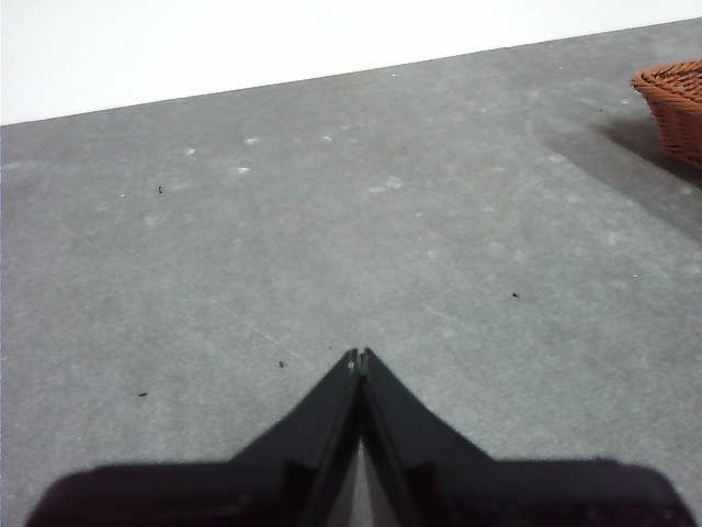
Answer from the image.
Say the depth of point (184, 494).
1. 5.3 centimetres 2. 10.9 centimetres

1

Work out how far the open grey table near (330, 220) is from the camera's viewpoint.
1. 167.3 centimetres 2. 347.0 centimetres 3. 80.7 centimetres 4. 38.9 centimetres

4

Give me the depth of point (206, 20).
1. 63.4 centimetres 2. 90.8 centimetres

1

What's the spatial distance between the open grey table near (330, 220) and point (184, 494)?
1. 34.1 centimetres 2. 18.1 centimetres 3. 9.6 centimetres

1

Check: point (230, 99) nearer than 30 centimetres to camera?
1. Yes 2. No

2

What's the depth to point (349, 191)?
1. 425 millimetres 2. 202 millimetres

1

